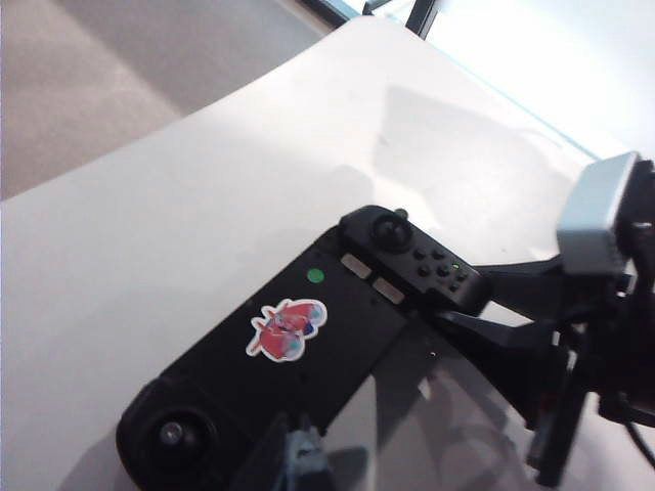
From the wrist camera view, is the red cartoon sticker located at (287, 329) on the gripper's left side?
yes

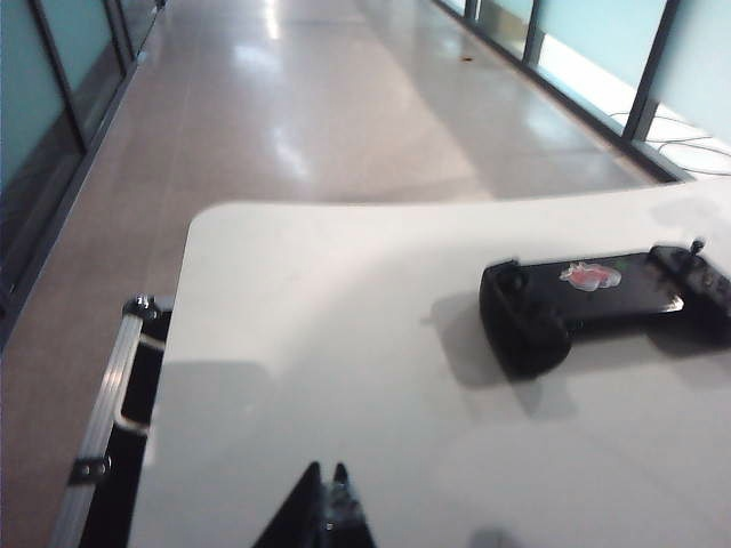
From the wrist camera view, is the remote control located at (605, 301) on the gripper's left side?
no

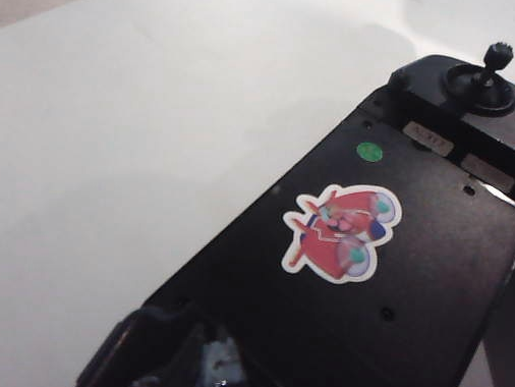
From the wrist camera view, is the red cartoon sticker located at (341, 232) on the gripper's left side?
no

